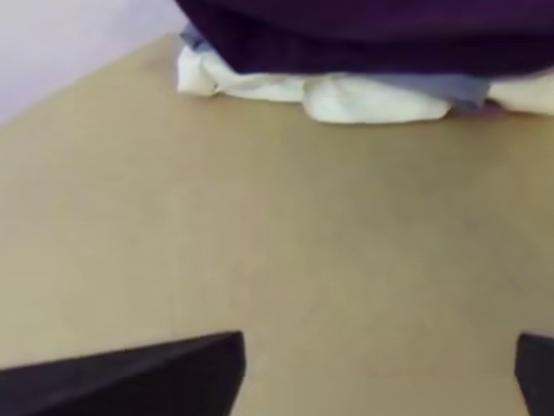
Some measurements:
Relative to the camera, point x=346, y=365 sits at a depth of 293 mm.
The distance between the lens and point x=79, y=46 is 559 mm.
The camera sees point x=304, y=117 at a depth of 424 mm.
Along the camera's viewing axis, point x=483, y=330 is 296 mm out.
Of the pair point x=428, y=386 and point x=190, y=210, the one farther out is point x=190, y=210.
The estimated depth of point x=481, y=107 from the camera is 369 mm.
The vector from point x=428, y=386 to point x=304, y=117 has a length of 237 mm.
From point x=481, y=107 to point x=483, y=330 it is 172 mm.
